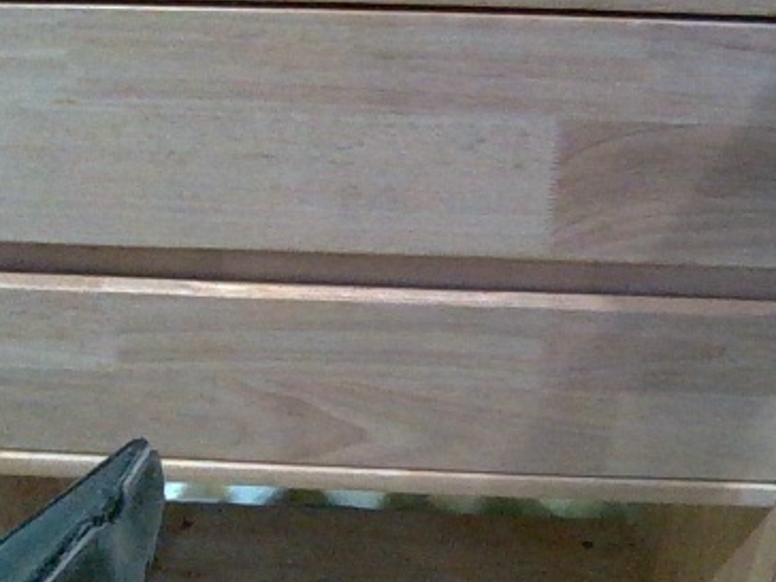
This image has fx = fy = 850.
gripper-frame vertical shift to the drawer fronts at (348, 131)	down: 7 centimeters
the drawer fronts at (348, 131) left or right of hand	left
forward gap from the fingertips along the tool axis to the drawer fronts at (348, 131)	33 centimeters
